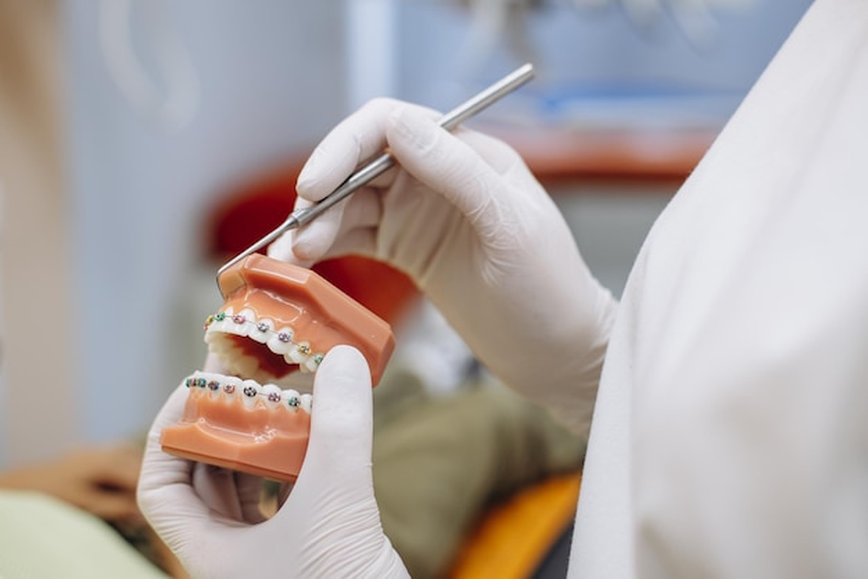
Check which of the point at x=717, y=342 and the metal dental probe at pixel x=388, y=161 is farther from the camera. Reply in plain English.
Answer:
The metal dental probe at pixel x=388, y=161 sits farther back.
How far is the white latex glove at pixel x=466, y=247 from me, looking through this camera? Roughly is fine. Reply in plain English.
Answer:
I'd estimate 722 mm.
At what distance from the camera does the point at x=613, y=453 appear? Roughly is fine. Reply in plain English.
Answer:
It's roughly 588 mm from the lens.
Along the viewing direction, how far away is the point at x=836, y=40? Roughly is fine. Reply in plain English.
Answer:
That's 596 mm.
Distance from the point at x=717, y=342 to the metal dental probe at pixel x=388, y=161? Roughly is fine. Reply in plain English.
Answer:
Best guess: 203 mm.
